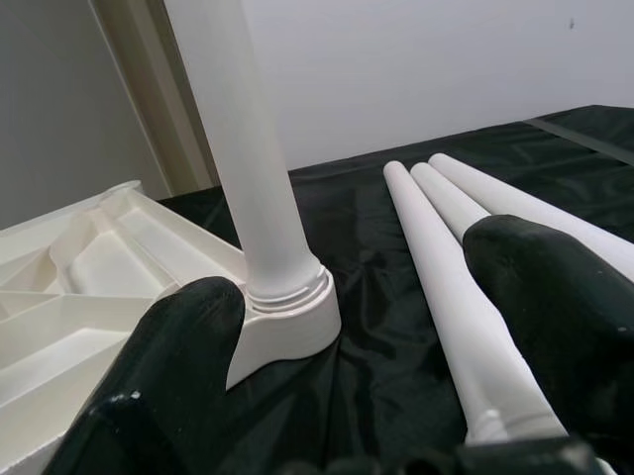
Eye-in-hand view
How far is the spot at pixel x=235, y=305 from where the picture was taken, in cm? I'd estimate 9.2 cm.
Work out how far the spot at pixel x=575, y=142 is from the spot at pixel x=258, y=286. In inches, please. approx 16.9 in
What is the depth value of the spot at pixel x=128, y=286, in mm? That's 287 mm.
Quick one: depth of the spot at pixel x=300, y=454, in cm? About 15.1 cm from the camera.
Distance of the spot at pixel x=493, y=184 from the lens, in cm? Somewhere near 29.8 cm.
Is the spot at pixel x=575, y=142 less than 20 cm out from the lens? nope
